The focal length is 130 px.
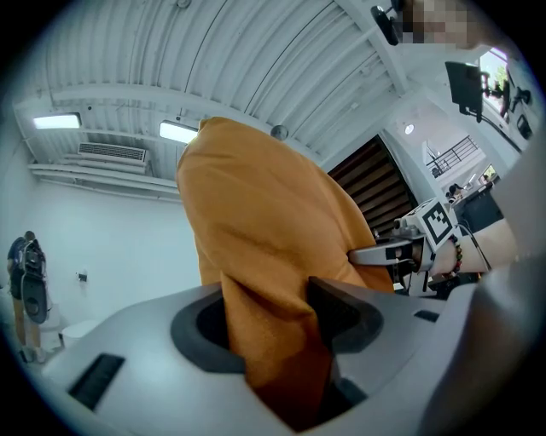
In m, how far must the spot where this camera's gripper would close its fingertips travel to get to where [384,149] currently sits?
2.54

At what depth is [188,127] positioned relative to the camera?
3.280ft

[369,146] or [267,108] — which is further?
[369,146]

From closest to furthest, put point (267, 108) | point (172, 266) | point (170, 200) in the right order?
point (267, 108)
point (172, 266)
point (170, 200)

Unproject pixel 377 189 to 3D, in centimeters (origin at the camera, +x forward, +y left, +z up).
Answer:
(206.9, -193.5, 50.2)

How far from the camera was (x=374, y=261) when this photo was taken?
158 millimetres

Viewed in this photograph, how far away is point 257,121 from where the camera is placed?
4.471 ft

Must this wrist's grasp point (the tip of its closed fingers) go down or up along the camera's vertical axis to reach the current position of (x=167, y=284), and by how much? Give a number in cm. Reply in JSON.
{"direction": "down", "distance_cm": 93.7}

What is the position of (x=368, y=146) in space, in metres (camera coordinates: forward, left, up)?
(1.639, -1.470, 1.096)

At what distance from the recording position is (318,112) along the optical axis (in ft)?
4.55

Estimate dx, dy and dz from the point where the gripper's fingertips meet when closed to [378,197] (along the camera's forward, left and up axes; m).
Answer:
(2.127, -2.096, 0.435)

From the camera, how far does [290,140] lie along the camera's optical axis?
1617 mm

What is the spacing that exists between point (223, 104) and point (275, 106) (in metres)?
0.60

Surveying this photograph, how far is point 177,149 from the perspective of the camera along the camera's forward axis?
145.9 cm

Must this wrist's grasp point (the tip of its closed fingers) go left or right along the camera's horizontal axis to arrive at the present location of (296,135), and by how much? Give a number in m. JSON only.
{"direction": "right", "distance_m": 0.284}

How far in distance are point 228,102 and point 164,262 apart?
229.3 cm

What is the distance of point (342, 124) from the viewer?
1547mm

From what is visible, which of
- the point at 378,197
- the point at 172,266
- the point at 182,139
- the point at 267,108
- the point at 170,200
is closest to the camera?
the point at 182,139

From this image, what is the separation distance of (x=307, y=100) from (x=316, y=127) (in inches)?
16.48

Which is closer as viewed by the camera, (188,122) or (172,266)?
(188,122)

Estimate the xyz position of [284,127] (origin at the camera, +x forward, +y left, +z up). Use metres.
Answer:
(1.204, -0.085, 0.938)

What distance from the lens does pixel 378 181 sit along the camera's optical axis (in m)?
2.00

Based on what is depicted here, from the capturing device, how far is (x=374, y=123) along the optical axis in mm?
1226

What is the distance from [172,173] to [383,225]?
4.50 meters

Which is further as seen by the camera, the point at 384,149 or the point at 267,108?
the point at 384,149

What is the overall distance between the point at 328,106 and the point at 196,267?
2980 mm

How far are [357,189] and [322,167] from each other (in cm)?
90.8
